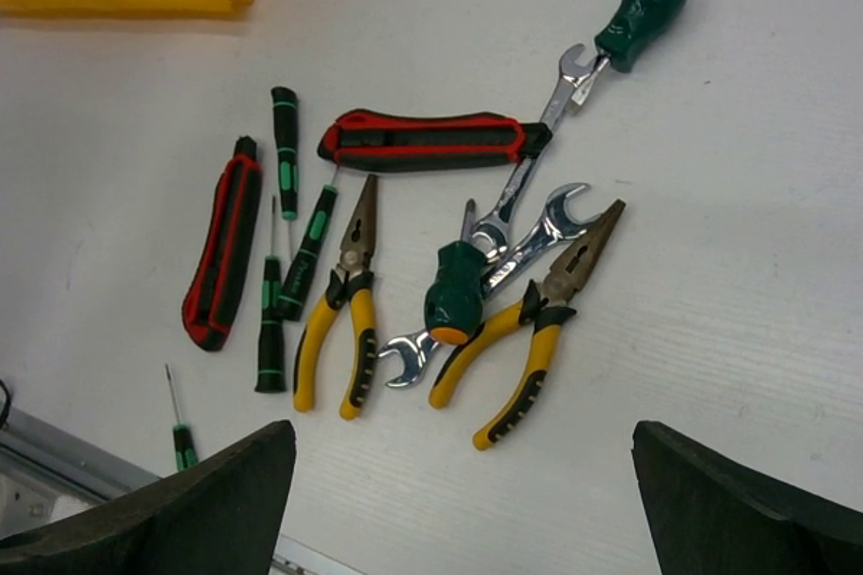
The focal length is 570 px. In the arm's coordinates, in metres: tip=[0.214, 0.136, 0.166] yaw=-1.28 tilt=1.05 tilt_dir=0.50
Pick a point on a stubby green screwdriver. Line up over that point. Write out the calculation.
Stubby green screwdriver: at (458, 287)
Spot straight below the gripper: (574, 442)
Offset right in the image: about -0.056 m
Offset up in the image: about 0.087 m
Image right, in the arm's axes = (cos(yaw), sin(yaw)) = (cos(-1.28), sin(-1.28)) = (0.287, -0.958)
Image up, in the arm's axes = (-sin(yaw), cos(yaw)) = (0.958, 0.287)
Move = offset right * image right + offset up * image up = -0.056 * (0.287, -0.958) + 0.087 * (0.958, 0.287) = (0.067, 0.079) m
Goal = tip + move = (0.214, 0.136) + (0.067, 0.079) = (0.281, 0.215) m
Length of the move = sqrt(0.067^2 + 0.079^2) = 0.104 m
Lined up before moving (within 0.02 m)? 0.104 >= 0.02, so no
